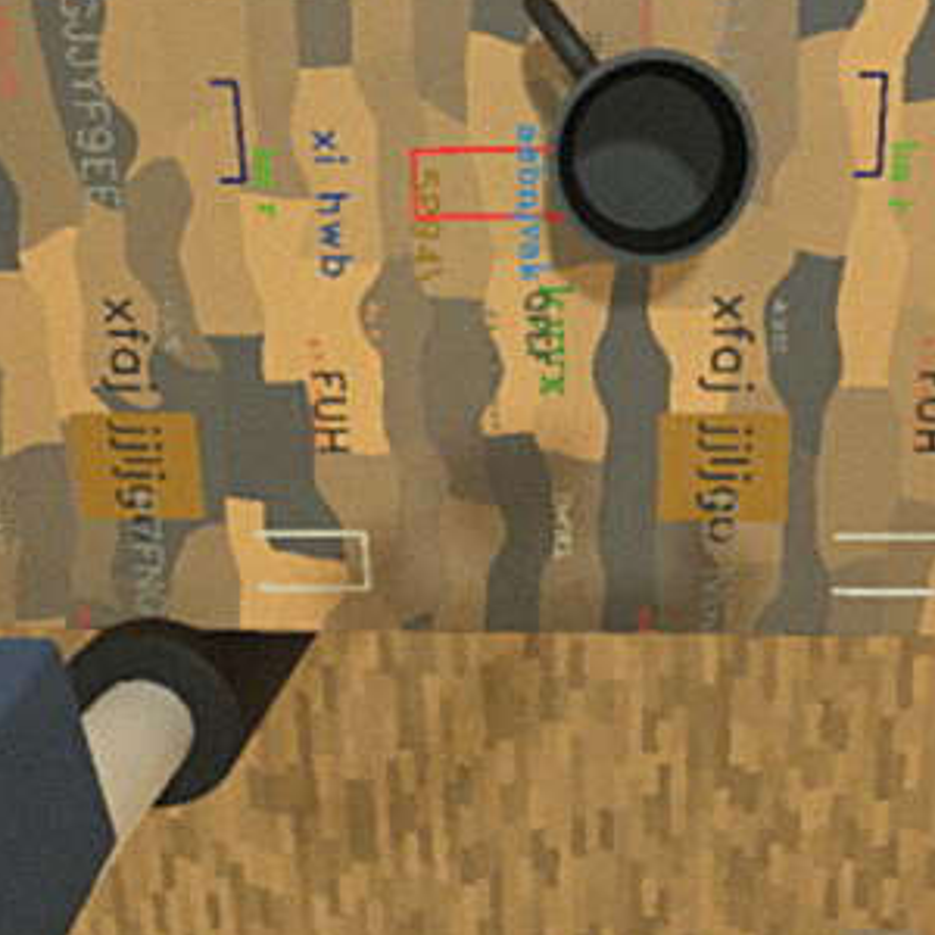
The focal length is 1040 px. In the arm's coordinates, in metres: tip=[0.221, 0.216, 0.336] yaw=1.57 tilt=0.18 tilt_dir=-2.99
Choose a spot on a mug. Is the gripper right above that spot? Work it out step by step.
Mug: pixel (646, 148)
Where the gripper would land: (628, 272)
Offset right in the picture ≈ 0.009 m
Offset up in the picture ≈ 0.051 m
Picture right, in the arm's axes = (cos(yaw), sin(yaw)) = (cos(1.57), sin(1.57)) = (0.001, 1.000)
Picture up, in the arm's axes = (-sin(yaw), cos(yaw)) = (-1.000, 0.001)
Move = offset right × picture right + offset up × picture up = 0.009 × (0.001, 1.000) + 0.051 × (-1.000, 0.001) = (-0.051, 0.009) m
New position = tip + move = (0.221, 0.216) + (-0.051, 0.009) = (0.170, 0.225) m
Distance to move = √((-0.051)² + 0.009²) = 0.052 m
Lined up (within 0.02 m)? 0.052 ≥ 0.02, so no
